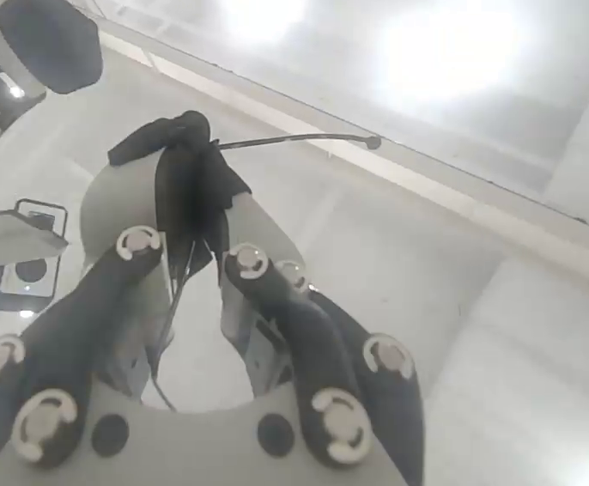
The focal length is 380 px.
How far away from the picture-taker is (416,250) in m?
3.985

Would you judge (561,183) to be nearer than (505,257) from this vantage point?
Yes

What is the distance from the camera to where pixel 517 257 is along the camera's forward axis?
3.860 meters

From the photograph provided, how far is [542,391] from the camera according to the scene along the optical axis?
3.902 meters

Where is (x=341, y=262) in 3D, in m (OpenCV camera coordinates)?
(0.386, 0.129, 4.025)

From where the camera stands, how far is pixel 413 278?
13.059 feet

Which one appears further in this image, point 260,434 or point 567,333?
point 567,333

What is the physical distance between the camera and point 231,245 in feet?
0.318

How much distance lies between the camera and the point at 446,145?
3.656m

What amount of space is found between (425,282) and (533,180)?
1193mm

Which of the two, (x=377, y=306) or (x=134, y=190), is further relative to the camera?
(x=377, y=306)

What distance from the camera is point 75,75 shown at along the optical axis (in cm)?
14.9

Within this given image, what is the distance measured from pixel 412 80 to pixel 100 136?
341.0 centimetres

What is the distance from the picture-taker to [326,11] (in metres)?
3.658

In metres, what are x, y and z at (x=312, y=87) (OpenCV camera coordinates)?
(0.165, -1.579, 3.748)

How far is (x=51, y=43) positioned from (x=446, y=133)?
3.878 metres

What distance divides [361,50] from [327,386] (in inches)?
160.64
